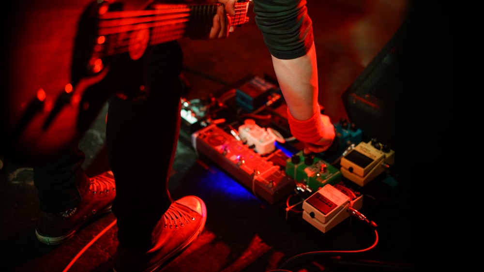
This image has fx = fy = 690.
Seen from the camera, the sneaker sole seen at x=70, y=234 lies at a depth of 1.9 m.
